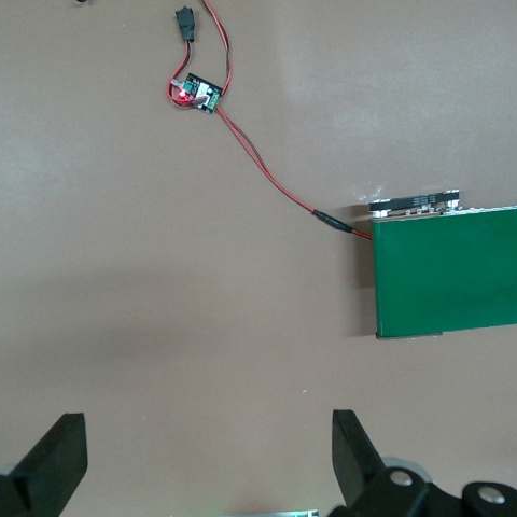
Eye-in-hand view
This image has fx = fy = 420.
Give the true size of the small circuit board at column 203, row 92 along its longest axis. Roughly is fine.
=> Approximately 5 centimeters.
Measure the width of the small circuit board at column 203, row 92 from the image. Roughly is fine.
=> Approximately 3 centimeters.
